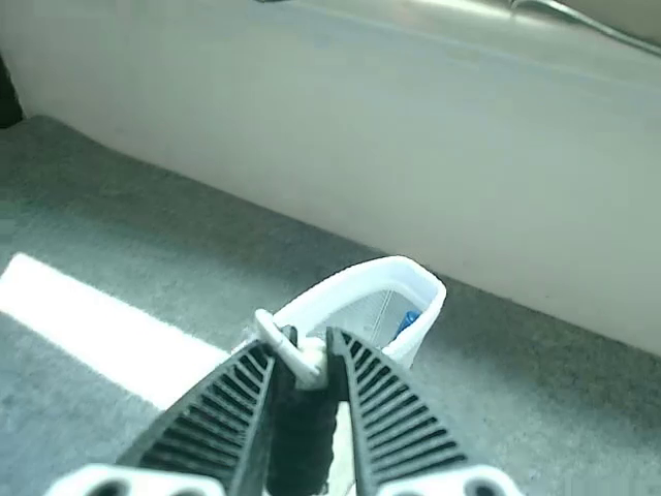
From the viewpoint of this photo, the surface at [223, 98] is 18.7in away.
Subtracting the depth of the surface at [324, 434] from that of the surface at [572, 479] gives 8.8in.
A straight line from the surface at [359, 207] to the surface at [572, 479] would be 11.7in long.
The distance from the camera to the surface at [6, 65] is 23.5in.
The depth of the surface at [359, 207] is 19.1in.
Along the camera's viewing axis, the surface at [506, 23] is 12.2in out.
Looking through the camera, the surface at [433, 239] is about 18.4in away.
